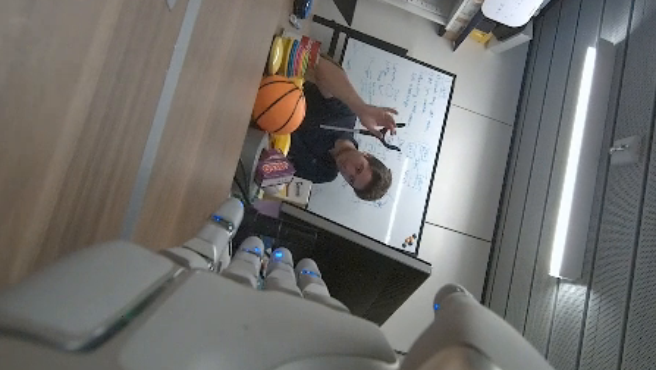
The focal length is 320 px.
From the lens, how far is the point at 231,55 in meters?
0.382

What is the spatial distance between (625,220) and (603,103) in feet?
2.026

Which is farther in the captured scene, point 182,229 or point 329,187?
point 329,187

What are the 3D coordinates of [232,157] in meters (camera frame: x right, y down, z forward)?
(-0.134, -0.034, 0.483)

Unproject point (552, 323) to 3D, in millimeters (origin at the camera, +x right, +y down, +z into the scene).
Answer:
(1200, 683, 1584)

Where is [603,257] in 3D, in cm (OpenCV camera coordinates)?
(131.3, 31.8, 141.6)

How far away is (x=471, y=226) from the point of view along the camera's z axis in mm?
2272

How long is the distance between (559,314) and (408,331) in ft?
3.056

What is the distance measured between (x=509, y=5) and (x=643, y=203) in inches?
45.28

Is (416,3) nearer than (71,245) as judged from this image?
No

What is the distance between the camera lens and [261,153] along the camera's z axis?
28.50 inches

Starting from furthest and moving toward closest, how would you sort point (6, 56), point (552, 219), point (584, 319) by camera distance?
point (552, 219) → point (584, 319) → point (6, 56)

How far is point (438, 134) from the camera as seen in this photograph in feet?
6.781

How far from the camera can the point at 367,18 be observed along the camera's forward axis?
2.338 m

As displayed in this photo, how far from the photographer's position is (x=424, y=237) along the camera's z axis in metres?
2.239

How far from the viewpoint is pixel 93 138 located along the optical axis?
196mm

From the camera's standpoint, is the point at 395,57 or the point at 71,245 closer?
the point at 71,245

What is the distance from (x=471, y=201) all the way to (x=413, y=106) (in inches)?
31.48

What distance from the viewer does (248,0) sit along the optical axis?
1.307 ft

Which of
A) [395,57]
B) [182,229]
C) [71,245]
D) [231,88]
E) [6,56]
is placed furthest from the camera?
[395,57]

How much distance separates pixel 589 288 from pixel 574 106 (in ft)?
3.298

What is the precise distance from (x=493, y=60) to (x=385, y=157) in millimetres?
1168

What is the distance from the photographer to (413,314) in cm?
216.0
